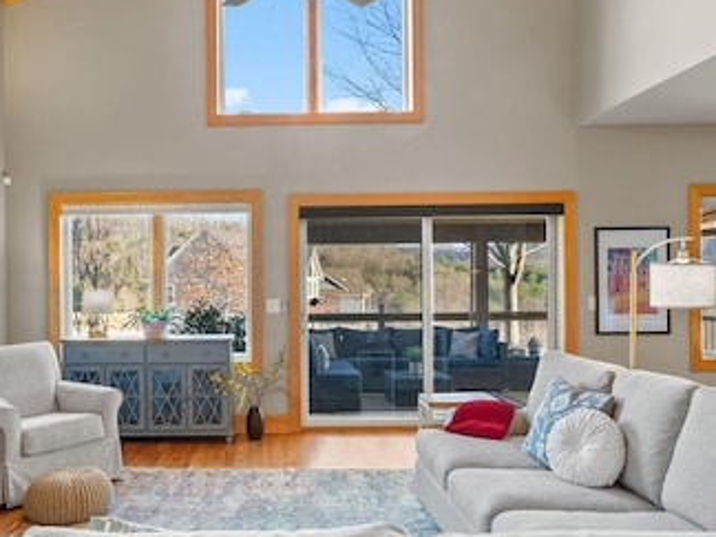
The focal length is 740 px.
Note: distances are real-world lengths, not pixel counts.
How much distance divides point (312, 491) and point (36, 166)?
12.1 feet

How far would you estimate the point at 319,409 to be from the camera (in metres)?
6.39

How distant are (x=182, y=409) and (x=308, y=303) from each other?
1414 mm

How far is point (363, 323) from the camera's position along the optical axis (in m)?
6.45

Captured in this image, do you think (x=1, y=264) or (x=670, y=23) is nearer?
(x=670, y=23)

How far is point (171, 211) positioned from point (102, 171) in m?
0.68

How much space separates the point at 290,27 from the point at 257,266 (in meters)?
2.10

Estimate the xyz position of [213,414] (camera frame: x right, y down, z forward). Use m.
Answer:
(-1.14, 1.14, 5.67)

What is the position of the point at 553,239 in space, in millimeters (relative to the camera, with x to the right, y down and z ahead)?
(1616, -244, 6634)

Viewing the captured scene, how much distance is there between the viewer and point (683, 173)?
21.6 feet

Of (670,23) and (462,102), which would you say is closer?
(670,23)

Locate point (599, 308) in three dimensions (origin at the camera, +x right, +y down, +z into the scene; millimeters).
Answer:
(1966, 332, 6563)

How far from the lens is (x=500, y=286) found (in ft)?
21.7

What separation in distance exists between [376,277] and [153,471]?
8.52ft

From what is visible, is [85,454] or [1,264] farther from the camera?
[1,264]

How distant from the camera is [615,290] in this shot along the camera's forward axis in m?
6.56

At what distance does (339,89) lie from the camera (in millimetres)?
6408

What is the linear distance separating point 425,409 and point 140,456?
7.02 feet

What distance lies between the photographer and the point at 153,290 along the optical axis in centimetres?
618

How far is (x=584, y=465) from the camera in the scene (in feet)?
10.2

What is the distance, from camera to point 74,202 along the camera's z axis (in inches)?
237
